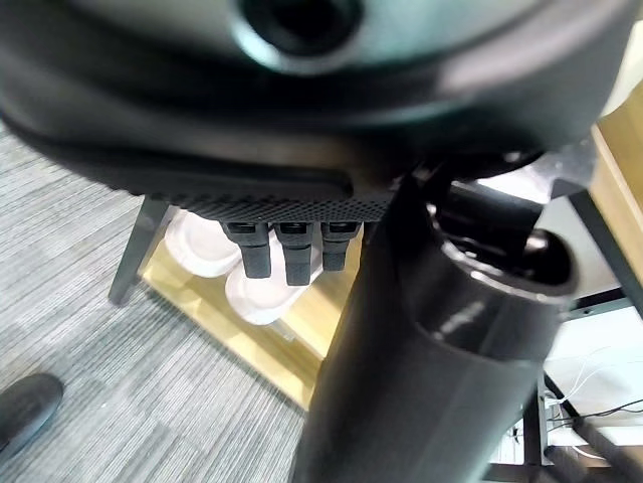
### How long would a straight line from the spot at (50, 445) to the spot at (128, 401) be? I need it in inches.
Roughly 4.4 inches in a straight line.

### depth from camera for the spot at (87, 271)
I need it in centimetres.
The camera is 58.2 centimetres from the spot at (87, 271).

